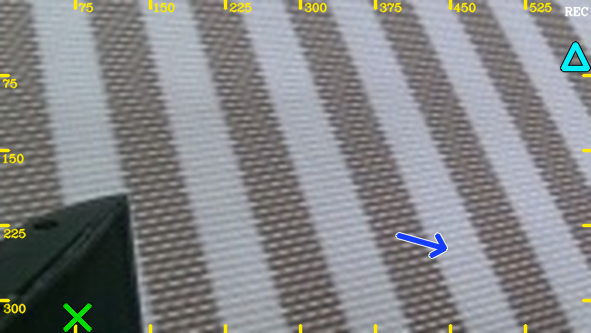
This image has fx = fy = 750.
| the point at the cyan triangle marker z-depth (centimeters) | 19.2 |
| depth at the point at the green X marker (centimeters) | 8.2 |
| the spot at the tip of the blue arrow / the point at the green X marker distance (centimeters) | 8.9 |
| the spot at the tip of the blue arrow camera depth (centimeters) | 15.3 |
